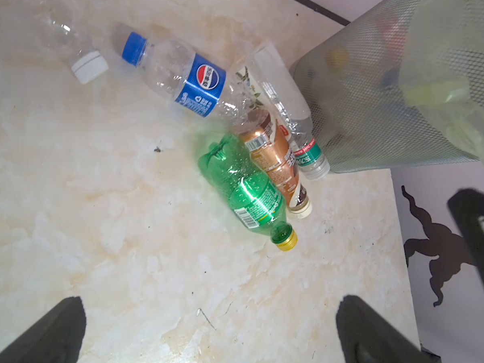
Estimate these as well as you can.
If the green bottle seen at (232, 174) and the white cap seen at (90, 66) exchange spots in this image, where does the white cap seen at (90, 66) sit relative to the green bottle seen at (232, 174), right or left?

right

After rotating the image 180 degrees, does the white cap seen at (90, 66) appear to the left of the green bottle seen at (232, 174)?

no

